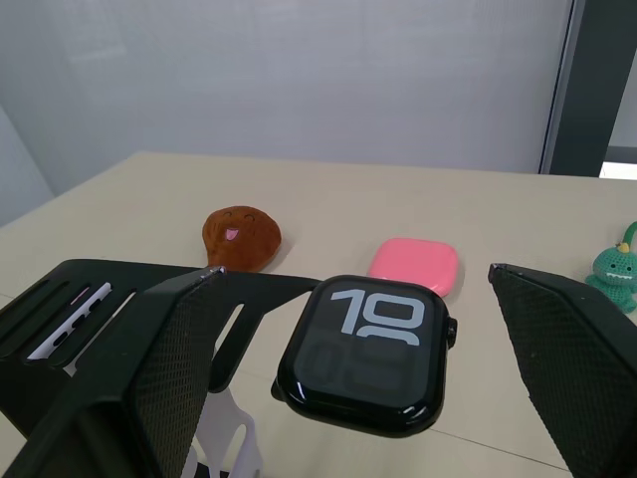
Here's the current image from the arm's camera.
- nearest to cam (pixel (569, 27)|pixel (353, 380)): pixel (353, 380)
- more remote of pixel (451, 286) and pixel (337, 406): pixel (451, 286)
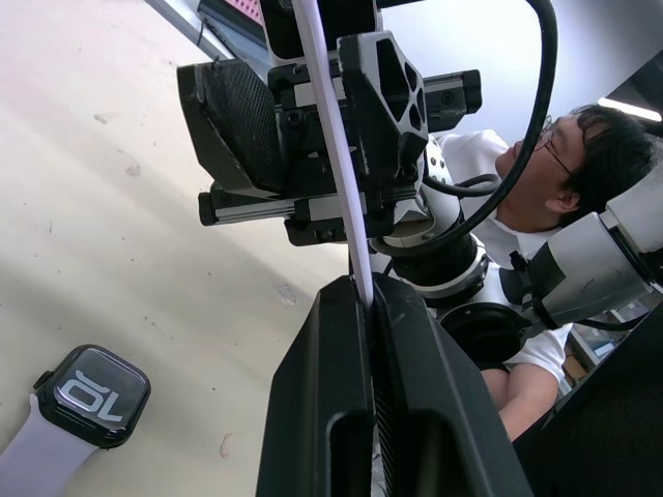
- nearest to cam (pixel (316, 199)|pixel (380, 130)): pixel (380, 130)
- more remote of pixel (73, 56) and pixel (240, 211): pixel (73, 56)
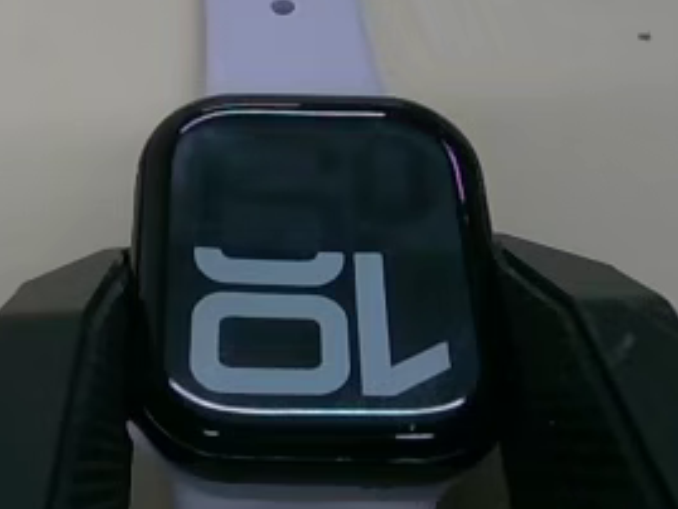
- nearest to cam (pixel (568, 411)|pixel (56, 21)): pixel (568, 411)
